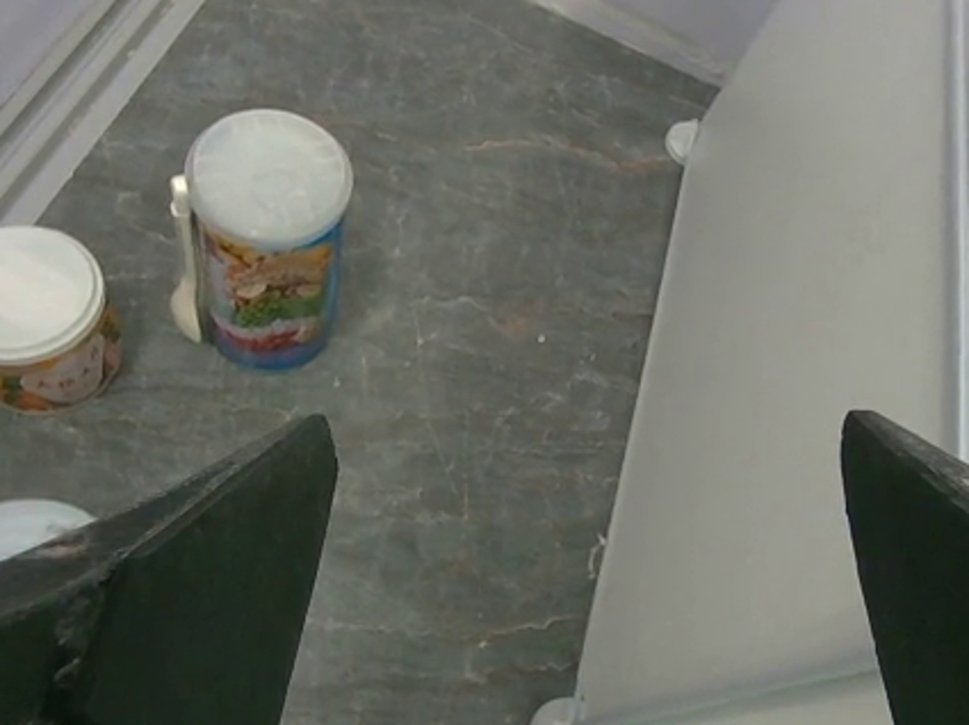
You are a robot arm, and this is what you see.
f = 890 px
Q1. Does the width of the colourful can @ (267, 176) exceed 3.2 centimeters?
A1. Yes

Q2. How long would a straight line from the white lid @ (14, 297) to the colourful can @ (267, 176) be? In cm, please.
A2. 12.6 centimeters

Q3. What is the depth value of the colourful can @ (267, 176)? In cm, please.
A3. 37.0 centimeters

